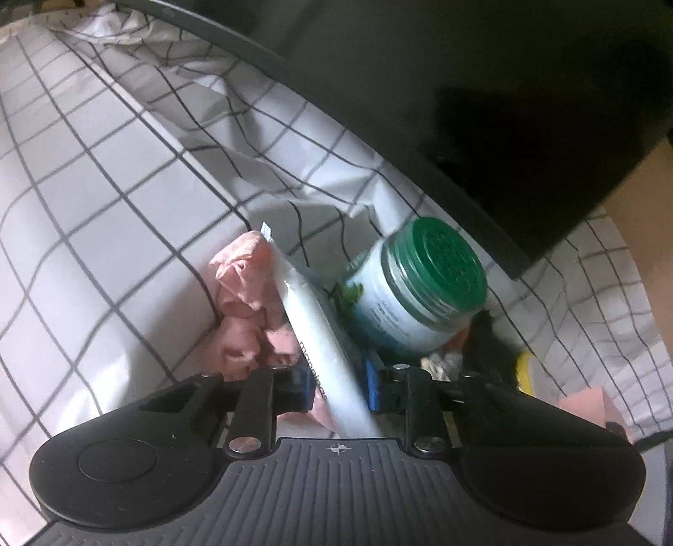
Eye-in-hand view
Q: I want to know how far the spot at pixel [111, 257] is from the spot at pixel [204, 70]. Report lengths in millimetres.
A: Straight line: 227 mm.
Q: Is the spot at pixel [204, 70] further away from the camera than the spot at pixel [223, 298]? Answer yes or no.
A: yes
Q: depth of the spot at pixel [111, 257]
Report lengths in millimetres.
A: 115 mm, roughly.
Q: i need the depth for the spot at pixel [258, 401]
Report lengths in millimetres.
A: Maybe 76 mm.
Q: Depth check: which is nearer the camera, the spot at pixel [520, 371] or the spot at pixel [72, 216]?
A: The spot at pixel [72, 216], it seems.
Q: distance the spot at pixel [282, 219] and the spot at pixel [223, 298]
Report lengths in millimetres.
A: ~61 mm
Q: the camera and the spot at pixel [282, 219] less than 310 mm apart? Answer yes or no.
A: yes
